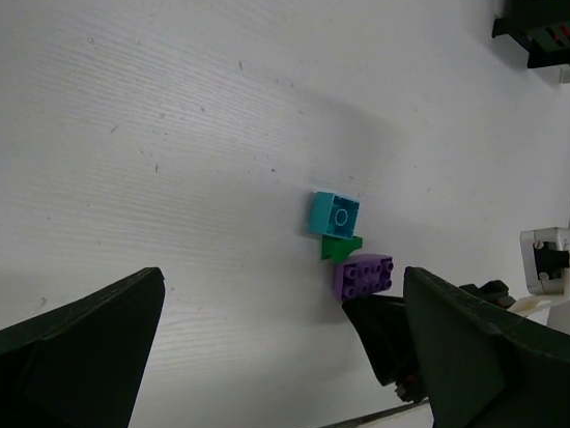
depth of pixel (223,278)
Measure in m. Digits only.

0.281

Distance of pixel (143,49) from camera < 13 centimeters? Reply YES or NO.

NO

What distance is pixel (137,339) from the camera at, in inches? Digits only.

5.0

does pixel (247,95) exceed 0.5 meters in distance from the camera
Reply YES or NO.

NO

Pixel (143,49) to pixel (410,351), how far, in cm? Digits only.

26.5

